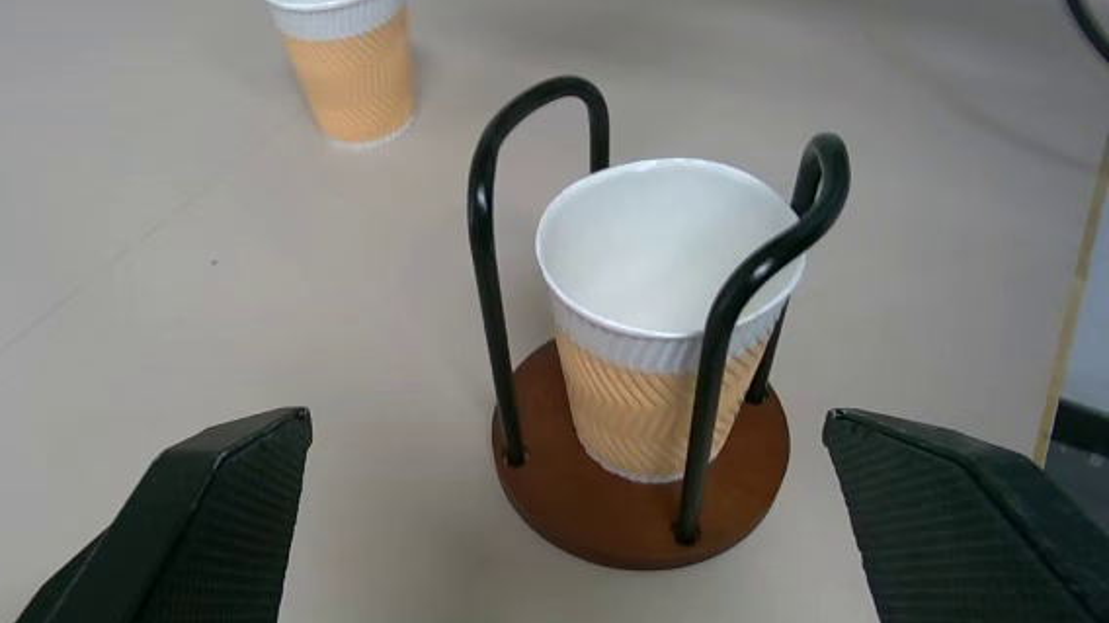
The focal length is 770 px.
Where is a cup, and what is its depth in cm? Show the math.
Position in the image: (348, 18)
Edge pixels: (286, 47), (409, 38)
Size in the image = √((409 - 286)² + (47 - 38)²) = 123 px
Actual size ≈ 6.1 cm
Depth = focal length · actual size / size in the image = 770 · 6.1 / 123 = 38.2 cm
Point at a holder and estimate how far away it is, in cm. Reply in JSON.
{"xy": [616, 522], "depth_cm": 24.9}
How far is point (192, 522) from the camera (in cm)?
6.9
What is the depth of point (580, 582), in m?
0.246
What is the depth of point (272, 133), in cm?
43.5
